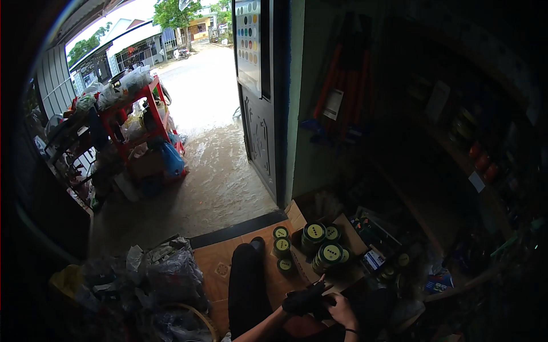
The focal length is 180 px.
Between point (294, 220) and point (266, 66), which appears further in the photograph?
point (294, 220)

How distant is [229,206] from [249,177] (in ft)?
1.105

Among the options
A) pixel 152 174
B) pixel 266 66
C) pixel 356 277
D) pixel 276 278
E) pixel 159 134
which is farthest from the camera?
pixel 152 174

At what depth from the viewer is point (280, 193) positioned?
117.7 centimetres

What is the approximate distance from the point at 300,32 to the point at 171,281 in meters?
1.218

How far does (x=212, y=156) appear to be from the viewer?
1.716m

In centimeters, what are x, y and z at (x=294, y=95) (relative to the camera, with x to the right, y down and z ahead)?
(4.0, -30.0, 60.8)

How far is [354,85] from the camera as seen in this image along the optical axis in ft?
1.707

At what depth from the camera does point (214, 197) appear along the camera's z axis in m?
1.387

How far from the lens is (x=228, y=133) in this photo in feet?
6.452

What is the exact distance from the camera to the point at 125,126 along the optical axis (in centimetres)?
100.5

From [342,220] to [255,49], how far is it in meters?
0.941

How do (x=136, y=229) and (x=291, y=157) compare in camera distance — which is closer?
(x=291, y=157)

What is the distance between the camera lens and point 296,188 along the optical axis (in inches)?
39.19

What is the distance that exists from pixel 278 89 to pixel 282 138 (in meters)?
0.254

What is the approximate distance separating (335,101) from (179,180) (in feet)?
4.715

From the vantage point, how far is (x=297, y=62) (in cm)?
50.2

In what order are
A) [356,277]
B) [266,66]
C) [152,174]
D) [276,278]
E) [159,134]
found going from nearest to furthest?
[266,66]
[356,277]
[276,278]
[159,134]
[152,174]

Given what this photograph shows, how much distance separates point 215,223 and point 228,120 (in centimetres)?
145.7

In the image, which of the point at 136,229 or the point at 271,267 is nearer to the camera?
the point at 271,267

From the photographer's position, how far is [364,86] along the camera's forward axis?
523mm

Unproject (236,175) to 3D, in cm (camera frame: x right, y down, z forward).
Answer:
(-42.3, -0.1, 153.5)

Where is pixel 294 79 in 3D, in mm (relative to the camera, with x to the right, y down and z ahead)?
(39, -345, 565)
